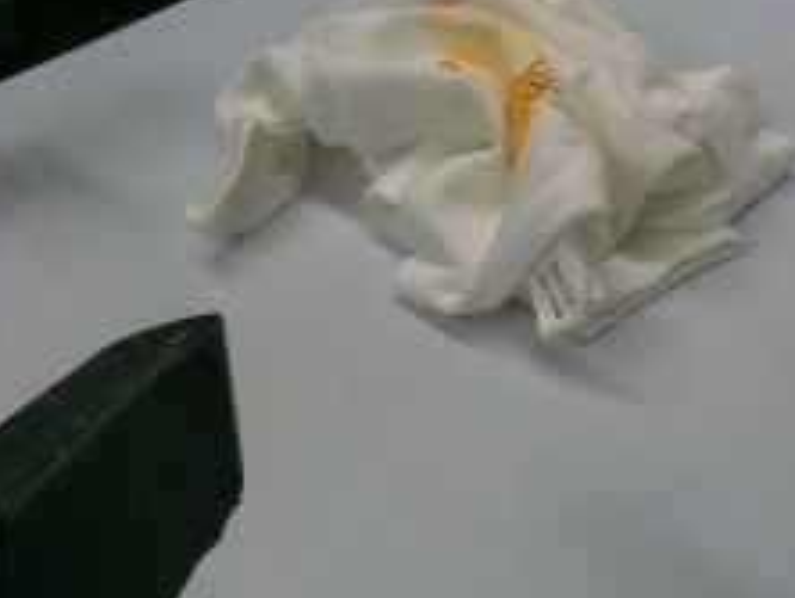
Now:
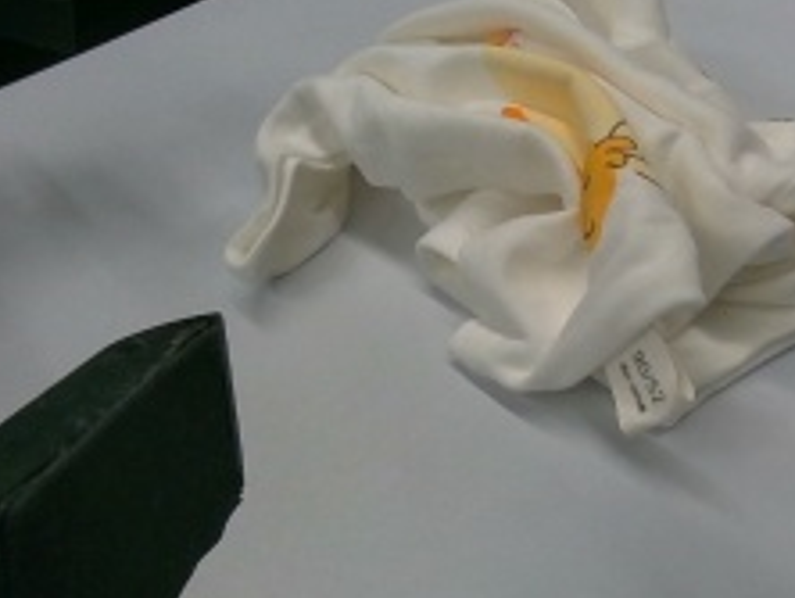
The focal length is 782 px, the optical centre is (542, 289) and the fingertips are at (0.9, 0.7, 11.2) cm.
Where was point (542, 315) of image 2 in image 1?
[473, 243]
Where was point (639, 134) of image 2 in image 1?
[556, 71]
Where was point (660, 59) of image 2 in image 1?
[585, 12]
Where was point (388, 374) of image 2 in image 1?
[336, 310]
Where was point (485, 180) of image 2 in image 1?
[427, 133]
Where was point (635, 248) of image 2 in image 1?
[547, 166]
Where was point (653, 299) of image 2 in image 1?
[563, 209]
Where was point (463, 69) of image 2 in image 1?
[403, 29]
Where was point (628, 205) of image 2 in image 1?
[542, 130]
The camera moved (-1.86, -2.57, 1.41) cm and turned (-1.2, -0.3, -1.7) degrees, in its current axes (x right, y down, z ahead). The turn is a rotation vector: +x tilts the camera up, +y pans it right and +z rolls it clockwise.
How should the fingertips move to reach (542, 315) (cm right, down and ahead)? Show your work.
Same point in image 1: (473, 243)
Lens distortion: small
Without the rotation = (473, 243) rotated by (1.2, 0.3, 1.7) degrees = (479, 225)
Shift in y = 225 - 315 = -90 px
Pixels from centre = 225 - 289 = -64 px
Depth = (focal length × move down - pixels from centre × move ahead) / shift = (782 × (-2.57) - (-64) × 1.41) / (-90) = (-2009.74 - (-90.24)) / (-90) = -1919.5 / (-90) = 21.3 cm
Right of the camera = (x - centre x) × depth / focal length = (542 - 542) × 21.3 / 782 = 0.0 cm
Down from the camera = (y - centre y) × depth / focal length = (315 - 289) × 21.3 / 782 = 0.7 cm
Offset = (right, down, depth) - fingertips = (0.0, 0.7, 21.3) - (0.9, 0.7, 11.2) = (-0.9, 0.0, 10.1) cm
Is that point where the fingertips would close? no
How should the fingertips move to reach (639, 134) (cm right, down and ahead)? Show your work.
Same point in image 1: (556, 71)
Lens distortion: small
Without the rotation = (556, 71) rotated by (1.2, 0.3, 1.7) degrees = (567, 54)
Shift in y = 54 - 134 = -80 px
Pixels from centre = 54 - 289 = -235 px
Depth = (focal length × move down - pixels from centre × move ahead) / shift = (782 × (-2.57) - (-235) × 1.41) / (-80) = (-2009.74 - (-331.35)) / (-80) = -1678.39 / (-80) = 21.0 cm
Right of the camera = (x - centre x) × depth / focal length = (639 - 542) × 21.0 / 782 = 2.6 cm
Down from the camera = (y - centre y) × depth / focal length = (134 - 289) × 21.0 / 782 = -4.2 cm
Offset = (right, down, depth) - fingertips = (2.6, -4.2, 21.0) - (0.9, 0.7, 11.2) = (1.7, -4.9, 9.8) cm
Is that point where the fingertips would close? no
